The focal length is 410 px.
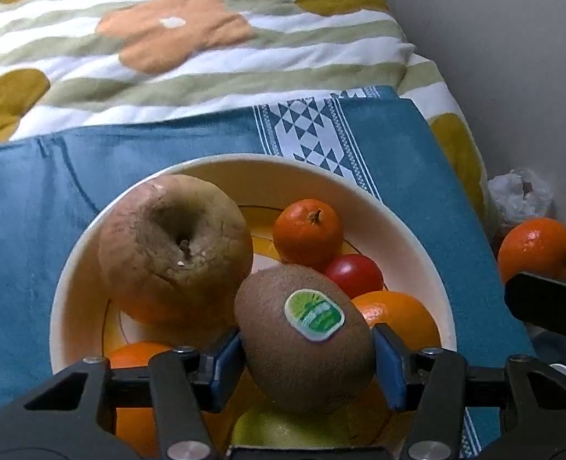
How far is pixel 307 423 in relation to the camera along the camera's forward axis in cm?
13.4

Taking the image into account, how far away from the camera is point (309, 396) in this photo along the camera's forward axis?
0.413 ft

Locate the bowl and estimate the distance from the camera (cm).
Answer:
(418, 257), 22.2 cm

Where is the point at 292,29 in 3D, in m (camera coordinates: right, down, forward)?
(0.013, -0.391, 0.730)

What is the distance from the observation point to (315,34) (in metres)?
0.725

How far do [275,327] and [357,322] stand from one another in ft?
0.094

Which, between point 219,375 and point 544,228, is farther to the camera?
point 544,228

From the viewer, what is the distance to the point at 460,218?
0.903 feet

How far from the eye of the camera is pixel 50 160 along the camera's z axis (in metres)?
0.259

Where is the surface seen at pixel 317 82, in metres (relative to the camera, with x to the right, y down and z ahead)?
(0.055, -0.243, 0.642)

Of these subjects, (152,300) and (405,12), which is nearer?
(152,300)

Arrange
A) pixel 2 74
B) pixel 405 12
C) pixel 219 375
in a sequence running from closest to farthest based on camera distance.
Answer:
pixel 219 375 → pixel 2 74 → pixel 405 12

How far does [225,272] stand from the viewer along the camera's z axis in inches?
6.79

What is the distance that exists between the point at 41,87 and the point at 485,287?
2.214 feet

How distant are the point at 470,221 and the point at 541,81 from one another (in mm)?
601

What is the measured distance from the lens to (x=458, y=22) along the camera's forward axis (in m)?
0.824

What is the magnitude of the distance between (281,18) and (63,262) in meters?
0.706

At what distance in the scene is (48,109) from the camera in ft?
1.752

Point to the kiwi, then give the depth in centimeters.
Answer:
(303, 344), 12.7 centimeters
